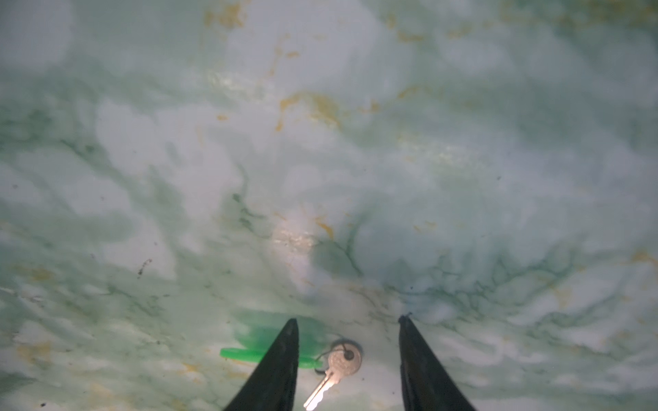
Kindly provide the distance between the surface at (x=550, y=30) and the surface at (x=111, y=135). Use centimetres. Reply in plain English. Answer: roughly 15.4 centimeters
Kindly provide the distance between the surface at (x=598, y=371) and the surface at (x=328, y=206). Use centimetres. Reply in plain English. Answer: roughly 14.4 centimeters
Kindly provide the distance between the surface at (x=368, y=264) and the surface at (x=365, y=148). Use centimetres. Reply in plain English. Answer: roughly 4.6 centimeters
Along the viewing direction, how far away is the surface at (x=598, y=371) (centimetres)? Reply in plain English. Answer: It's about 10.6 centimeters away.
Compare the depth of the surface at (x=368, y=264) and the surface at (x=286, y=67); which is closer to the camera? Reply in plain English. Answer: The surface at (x=286, y=67) is closest.
